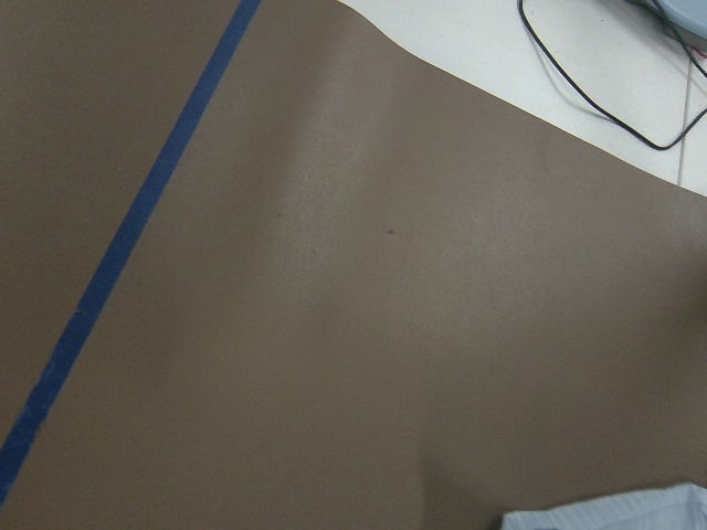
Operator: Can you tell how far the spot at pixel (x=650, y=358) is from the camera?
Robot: 31cm.
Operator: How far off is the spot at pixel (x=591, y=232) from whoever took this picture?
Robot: 32cm.
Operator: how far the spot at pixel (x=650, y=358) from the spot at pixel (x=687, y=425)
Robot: 4cm.
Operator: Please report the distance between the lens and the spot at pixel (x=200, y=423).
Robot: 23cm.
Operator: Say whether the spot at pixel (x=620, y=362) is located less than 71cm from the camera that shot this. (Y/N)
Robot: Y.
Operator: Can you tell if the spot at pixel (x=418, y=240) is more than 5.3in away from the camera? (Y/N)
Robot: Y.
